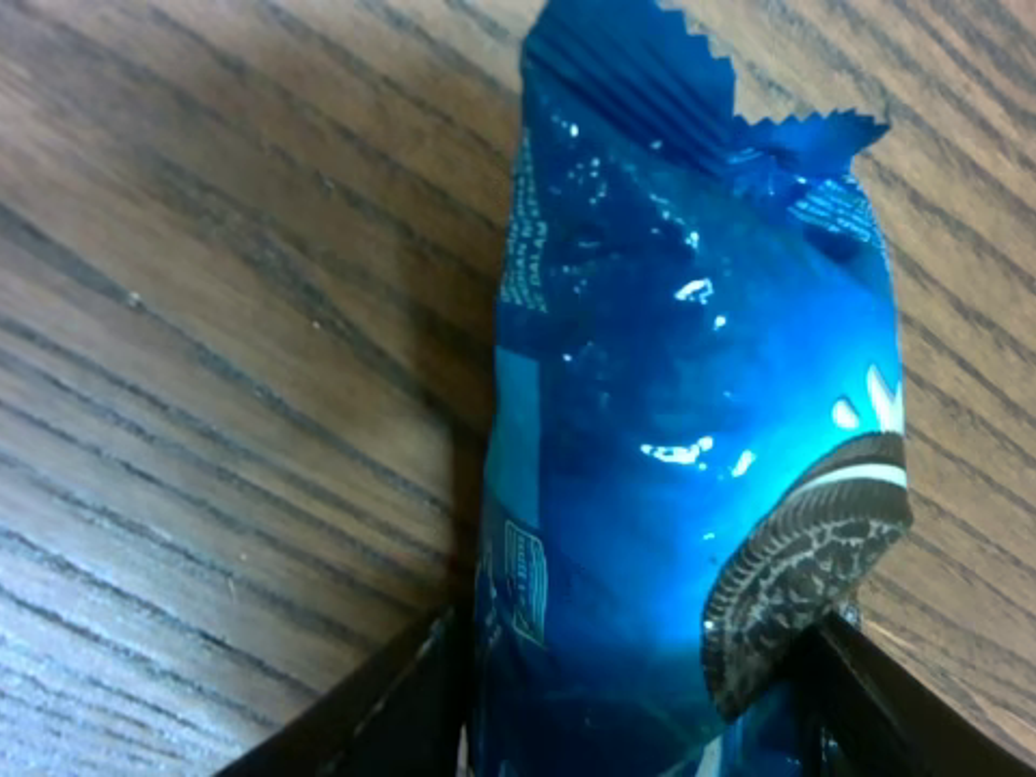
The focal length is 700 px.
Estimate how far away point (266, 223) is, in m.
0.08
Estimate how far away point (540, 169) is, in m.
0.06
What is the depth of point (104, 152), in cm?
7.6
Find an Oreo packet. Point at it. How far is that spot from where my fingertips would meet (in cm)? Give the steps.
Where the fingertips would meet: pixel (622, 642), depth ≈ 9.5 cm
Oreo packet: pixel (696, 503), depth ≈ 6.6 cm
Forward = object depth - fingertip depth = 6.6 - 9.5 = -2.9 cm
Right of the fingertips ≈ 0.7 cm
Down from the fingertips ≈ -2.4 cm
Distance = √(forward² + right² + down²) = √((-2.9)² + 0.7² + (-2.4)²) = 3.8 cm
